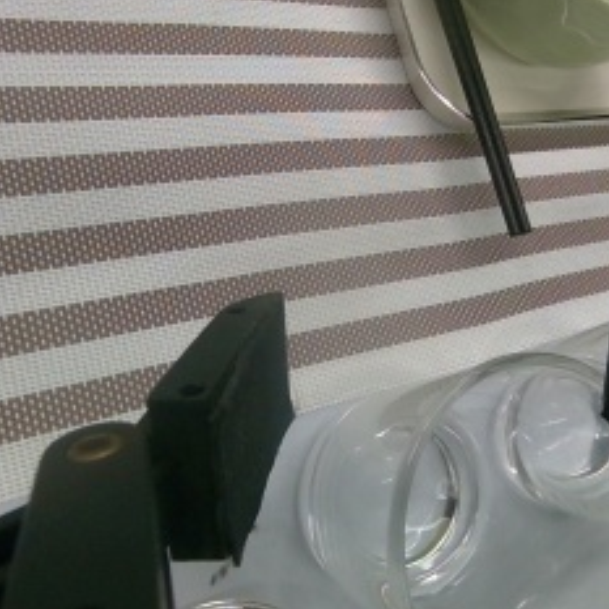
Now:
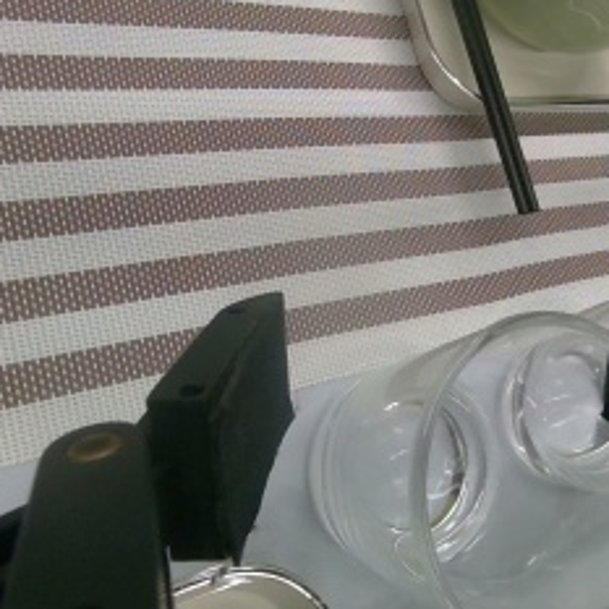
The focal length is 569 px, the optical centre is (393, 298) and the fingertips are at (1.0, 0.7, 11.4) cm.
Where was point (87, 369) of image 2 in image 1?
[72, 405]
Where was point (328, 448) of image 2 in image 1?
[317, 479]
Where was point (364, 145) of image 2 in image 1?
[354, 167]
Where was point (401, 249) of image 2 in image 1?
[391, 273]
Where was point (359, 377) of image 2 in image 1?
[350, 405]
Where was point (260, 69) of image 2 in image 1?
[247, 93]
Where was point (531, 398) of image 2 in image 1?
[525, 421]
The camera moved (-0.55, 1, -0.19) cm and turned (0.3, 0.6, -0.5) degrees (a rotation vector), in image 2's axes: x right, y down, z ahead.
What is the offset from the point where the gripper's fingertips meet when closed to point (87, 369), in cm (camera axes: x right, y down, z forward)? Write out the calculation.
Same point in image 1: (72, 405)
Lens distortion: small
Corrected for the turn = (72, 405) rotated by (-0.3, -0.6, 0.5) degrees = (63, 406)
Disparity in y = 406 − 369 = 37 px
Pixels from centre = 406 − 298 = 108 px
Depth = (focal length × move down − pixels from centre × move ahead) / disparity = (569 × 1 − 108 × (-0.19)) / 37 = (569 − (-20.52)) / 37 = 589.52 / 37 = 15.9 cm
Right of the camera = (x − centre x) × depth / focal length = (87 − 393) × 15.9 / 569 = -8.6 cm
Down from the camera = (y − centre y) × depth / focal length = (369 − 298) × 15.9 / 569 = 2.0 cm
Offset = (right, down, depth) − fingertips = (-8.6, 2.0, 15.9) − (1.0, 0.7, 11.4) = (-9.6, 1.3, 4.5) cm
Would closing now pinch that exact spot? no
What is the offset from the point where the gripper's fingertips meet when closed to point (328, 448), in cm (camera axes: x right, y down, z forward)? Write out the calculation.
Same point in image 1: (317, 479)
Lens distortion: small
Corrected for the turn = (317, 479) rotated by (-0.3, -0.6, 0.5) degrees = (309, 482)
Disparity in y = 482 − 448 = 34 px
Pixels from centre = 482 − 298 = 184 px
Depth = (focal length × move down − pixels from centre × move ahead) / disparity = (569 × 1 − 184 × (-0.19)) / 34 = (569 − (-34.96)) / 34 = 603.96 / 34 = 17.8 cm
Right of the camera = (x − centre x) × depth / focal length = (328 − 393) × 17.8 / 569 = -2.0 cm
Down from the camera = (y − centre y) × depth / focal length = (448 − 298) × 17.8 / 569 = 4.7 cm
Offset = (right, down, depth) − fingertips = (-2.0, 4.7, 17.8) − (1.0, 0.7, 11.4) = (-3.0, 4.0, 6.4) cm
Would closing now pinch that exact spot? no
